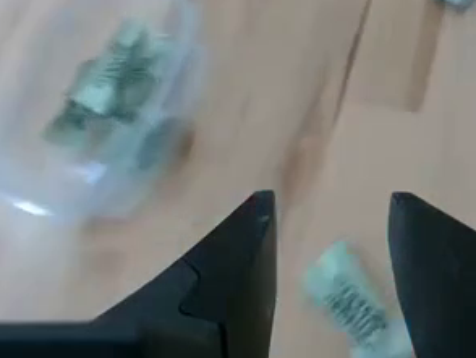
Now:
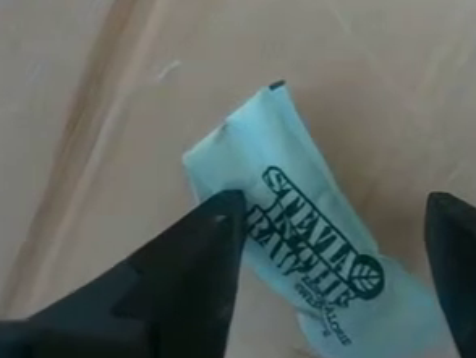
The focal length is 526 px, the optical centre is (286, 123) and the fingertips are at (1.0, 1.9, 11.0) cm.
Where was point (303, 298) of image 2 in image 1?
[351, 336]
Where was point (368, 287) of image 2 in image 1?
[380, 323]
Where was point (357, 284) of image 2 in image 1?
[375, 322]
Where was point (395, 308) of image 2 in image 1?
[393, 334]
